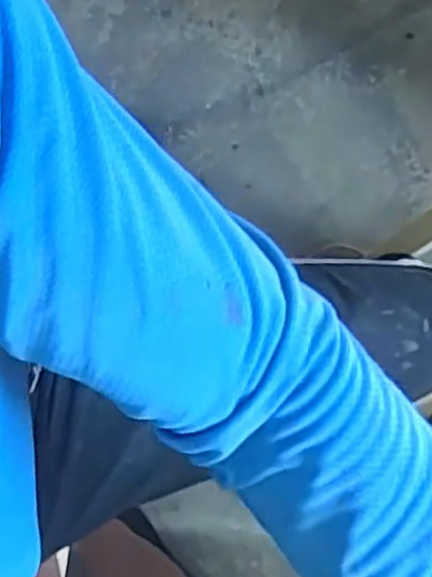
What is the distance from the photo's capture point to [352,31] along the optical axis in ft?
3.90

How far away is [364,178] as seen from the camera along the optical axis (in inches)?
43.40

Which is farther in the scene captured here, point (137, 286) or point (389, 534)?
point (389, 534)

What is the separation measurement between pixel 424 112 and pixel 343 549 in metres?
0.97

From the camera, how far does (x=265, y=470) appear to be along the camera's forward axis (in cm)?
31.1

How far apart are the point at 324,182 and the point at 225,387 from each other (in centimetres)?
87.0

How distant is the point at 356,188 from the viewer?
1.10 m

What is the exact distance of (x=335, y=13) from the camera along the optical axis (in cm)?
118.8

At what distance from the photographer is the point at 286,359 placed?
0.923ft

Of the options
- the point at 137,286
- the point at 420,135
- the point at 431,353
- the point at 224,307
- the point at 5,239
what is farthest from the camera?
the point at 420,135

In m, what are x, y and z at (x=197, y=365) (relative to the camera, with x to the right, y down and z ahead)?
(-0.007, 0.025, 0.259)

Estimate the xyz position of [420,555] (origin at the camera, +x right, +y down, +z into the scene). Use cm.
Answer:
(7.8, 10.2, 31.3)

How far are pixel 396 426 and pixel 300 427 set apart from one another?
0.04 metres

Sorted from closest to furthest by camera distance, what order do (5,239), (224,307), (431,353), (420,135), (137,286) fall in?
(5,239)
(137,286)
(224,307)
(431,353)
(420,135)

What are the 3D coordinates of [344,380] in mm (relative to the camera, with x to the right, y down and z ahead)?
(49, 34, 299)

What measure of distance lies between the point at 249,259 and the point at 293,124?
865mm

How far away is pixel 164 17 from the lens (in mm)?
1131

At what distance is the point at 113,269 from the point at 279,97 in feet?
3.11

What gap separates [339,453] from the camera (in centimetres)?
29.9

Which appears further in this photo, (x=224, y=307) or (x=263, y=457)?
(x=263, y=457)

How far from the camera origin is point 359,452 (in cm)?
30.0

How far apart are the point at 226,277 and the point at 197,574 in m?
0.81

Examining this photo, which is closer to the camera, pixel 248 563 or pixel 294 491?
pixel 294 491
